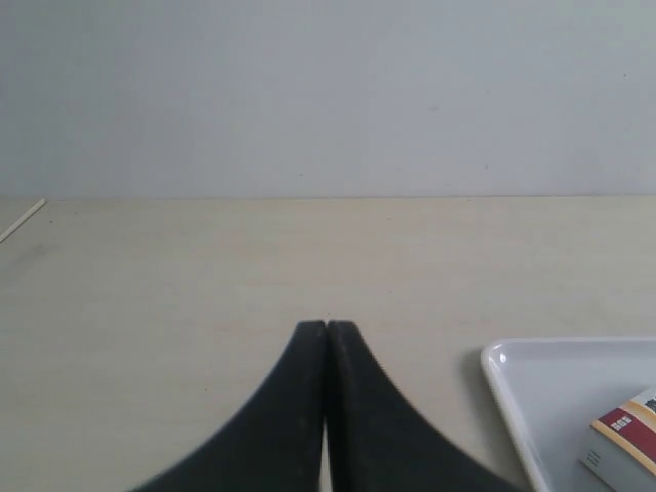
Depth of the medicine box at (626, 441) from the viewer? about 29.7 cm
Depth of point (174, 198) from the viewer? about 70.5 cm
Depth of point (39, 454) from the viewer? about 33.9 cm
Depth of point (125, 30) from the viewer? about 58.3 cm
